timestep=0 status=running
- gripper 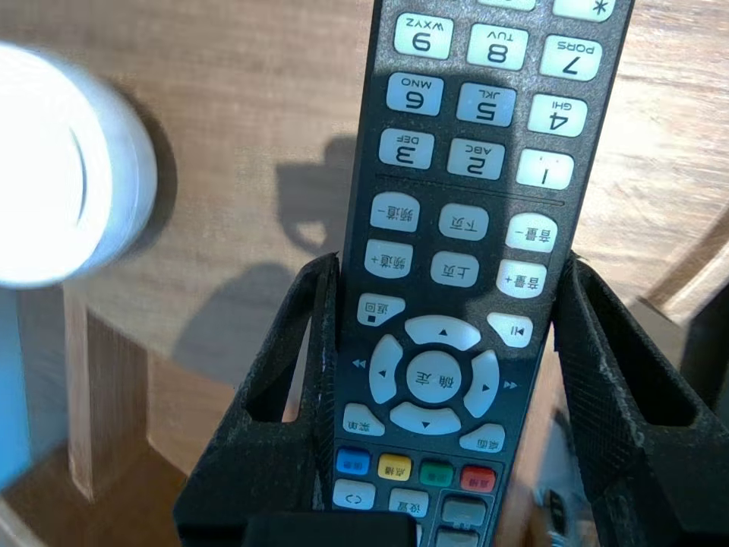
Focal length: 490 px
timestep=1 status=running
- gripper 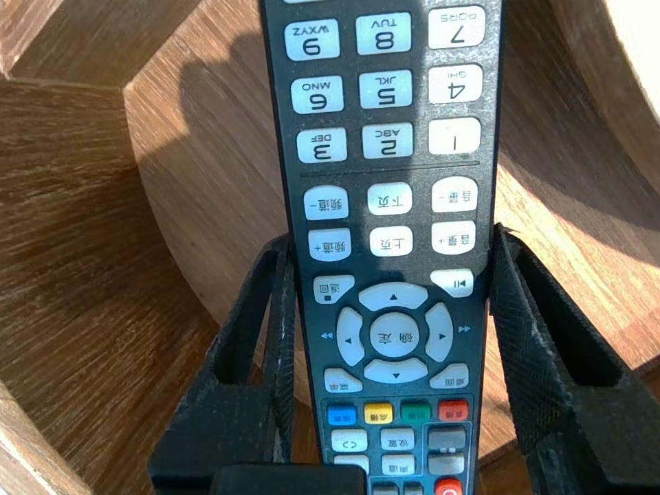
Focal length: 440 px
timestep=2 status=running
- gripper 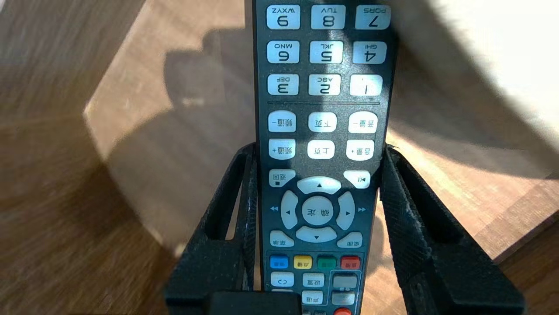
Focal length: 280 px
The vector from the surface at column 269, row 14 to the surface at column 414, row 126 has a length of 89 millimeters.
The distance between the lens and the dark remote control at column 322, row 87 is 96 millimeters.
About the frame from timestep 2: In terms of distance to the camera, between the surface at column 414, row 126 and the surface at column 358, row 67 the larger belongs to the surface at column 414, row 126.
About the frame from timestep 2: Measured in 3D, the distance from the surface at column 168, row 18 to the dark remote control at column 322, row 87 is 90 millimeters.
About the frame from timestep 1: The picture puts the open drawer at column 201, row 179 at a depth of 189 millimeters.
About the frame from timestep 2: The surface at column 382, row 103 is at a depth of 97 millimeters.
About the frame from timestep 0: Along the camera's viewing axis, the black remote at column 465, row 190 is 100 millimeters out.
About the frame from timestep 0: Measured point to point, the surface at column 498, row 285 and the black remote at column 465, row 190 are 22 millimeters apart.
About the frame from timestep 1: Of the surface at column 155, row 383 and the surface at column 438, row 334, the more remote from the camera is the surface at column 155, row 383.
